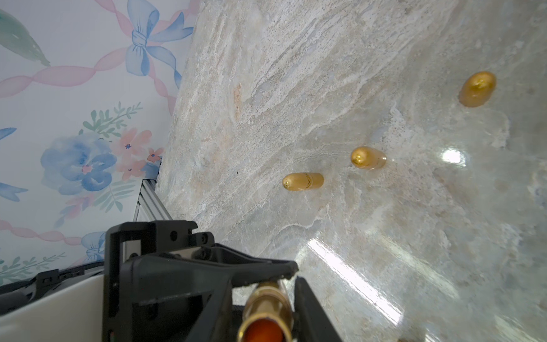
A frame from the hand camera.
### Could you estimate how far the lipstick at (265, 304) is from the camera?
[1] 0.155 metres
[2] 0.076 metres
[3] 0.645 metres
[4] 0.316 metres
[2] 0.076 metres

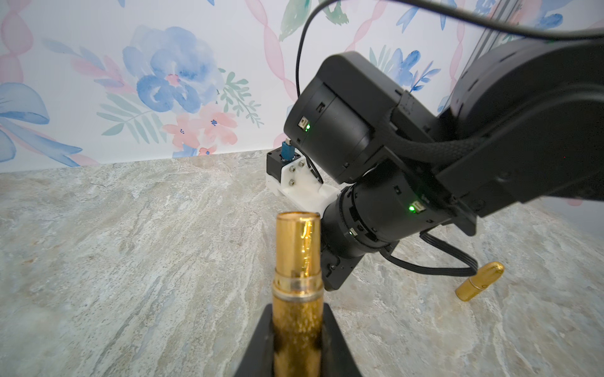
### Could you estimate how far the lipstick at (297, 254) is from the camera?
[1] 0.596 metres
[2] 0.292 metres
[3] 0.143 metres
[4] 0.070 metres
[4] 0.070 metres

